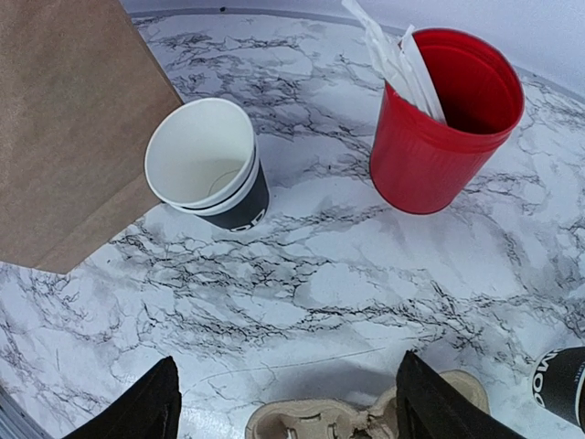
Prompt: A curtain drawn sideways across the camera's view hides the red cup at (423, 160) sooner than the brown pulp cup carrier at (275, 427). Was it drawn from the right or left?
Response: right

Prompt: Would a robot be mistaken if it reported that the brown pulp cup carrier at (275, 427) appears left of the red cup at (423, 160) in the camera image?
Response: no

